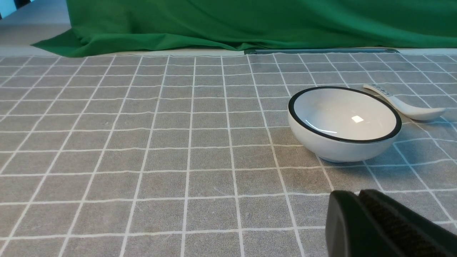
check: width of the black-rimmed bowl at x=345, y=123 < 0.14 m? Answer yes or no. Yes.
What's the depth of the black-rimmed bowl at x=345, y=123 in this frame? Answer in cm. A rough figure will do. Around 37 cm.
